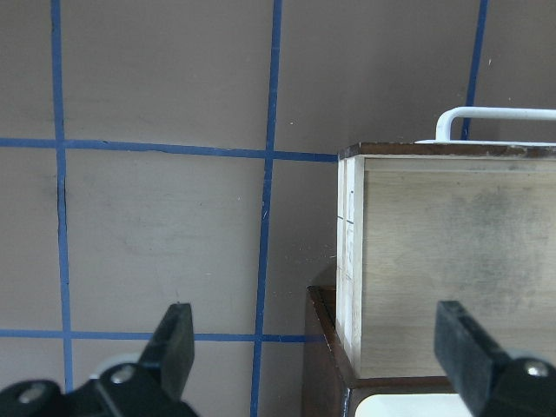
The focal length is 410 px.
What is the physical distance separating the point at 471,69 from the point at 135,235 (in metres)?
0.450

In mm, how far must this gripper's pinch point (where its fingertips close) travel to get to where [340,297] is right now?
238

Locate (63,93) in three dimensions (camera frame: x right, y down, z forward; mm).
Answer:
(-247, -128, 453)

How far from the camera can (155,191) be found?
481 millimetres

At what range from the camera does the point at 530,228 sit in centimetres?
40.3

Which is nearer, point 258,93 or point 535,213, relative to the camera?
point 535,213

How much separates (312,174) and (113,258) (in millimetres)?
262

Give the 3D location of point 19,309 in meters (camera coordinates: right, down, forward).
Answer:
(-0.324, 0.125, 0.494)

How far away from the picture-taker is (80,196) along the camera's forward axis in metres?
0.475

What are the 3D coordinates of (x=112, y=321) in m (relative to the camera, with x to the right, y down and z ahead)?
(-0.215, 0.143, 0.506)

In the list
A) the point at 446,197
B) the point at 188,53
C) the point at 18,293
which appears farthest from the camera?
the point at 18,293

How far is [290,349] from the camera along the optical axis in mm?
532

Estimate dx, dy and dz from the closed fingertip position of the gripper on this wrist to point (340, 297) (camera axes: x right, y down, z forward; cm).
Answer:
(4.2, 4.8, 23.4)

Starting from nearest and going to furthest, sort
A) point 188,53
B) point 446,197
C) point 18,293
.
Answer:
point 446,197
point 188,53
point 18,293

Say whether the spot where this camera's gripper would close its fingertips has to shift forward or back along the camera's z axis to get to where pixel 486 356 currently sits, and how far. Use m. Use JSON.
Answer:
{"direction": "back", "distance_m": 0.053}

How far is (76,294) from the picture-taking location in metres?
0.496

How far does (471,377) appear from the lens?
114 millimetres

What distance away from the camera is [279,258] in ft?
1.668

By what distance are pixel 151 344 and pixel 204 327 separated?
0.423m

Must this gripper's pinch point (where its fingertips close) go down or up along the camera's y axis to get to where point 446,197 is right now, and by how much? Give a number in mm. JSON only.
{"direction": "up", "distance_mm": 48}

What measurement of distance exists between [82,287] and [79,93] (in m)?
0.231

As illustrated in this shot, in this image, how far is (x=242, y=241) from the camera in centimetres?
50.1

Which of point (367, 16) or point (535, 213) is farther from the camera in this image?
point (367, 16)

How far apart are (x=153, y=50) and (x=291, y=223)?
0.254m

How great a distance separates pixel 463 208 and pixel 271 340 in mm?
289

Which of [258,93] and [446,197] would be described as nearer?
[446,197]

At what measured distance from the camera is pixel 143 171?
0.476 meters
